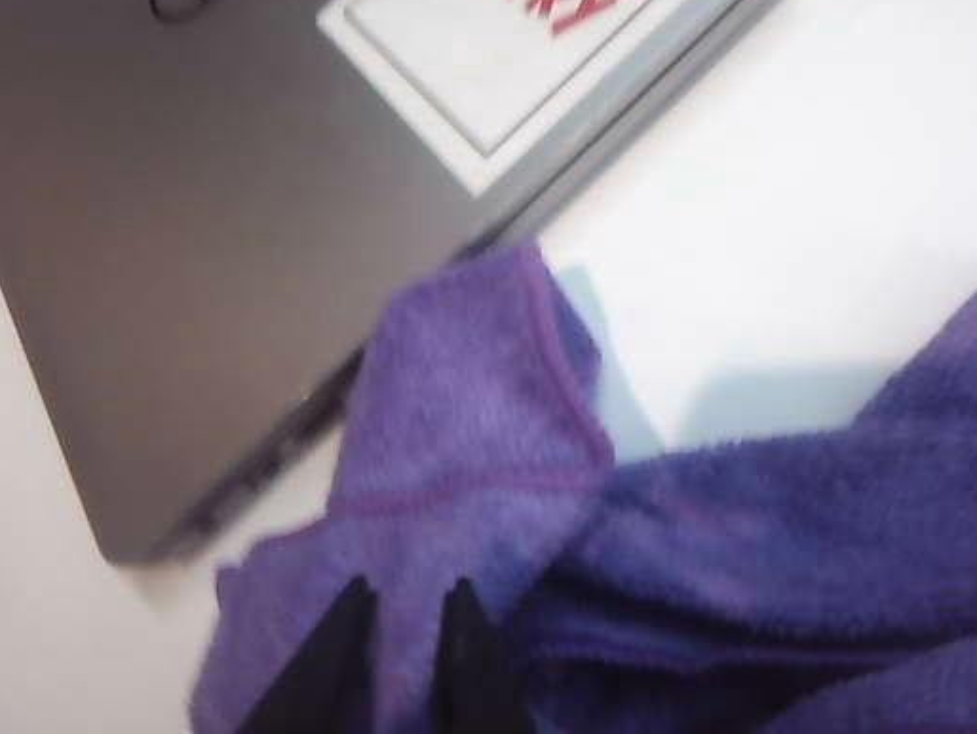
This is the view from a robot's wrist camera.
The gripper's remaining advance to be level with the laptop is 19.2 cm.
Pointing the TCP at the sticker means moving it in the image up.
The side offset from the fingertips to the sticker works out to 0.2 cm to the right.
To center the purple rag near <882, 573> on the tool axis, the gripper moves 7.2 cm to the right and 3.5 cm down.
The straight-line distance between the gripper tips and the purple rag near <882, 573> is 8.8 cm.
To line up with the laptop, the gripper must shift left.
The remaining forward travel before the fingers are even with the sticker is 16.8 cm.
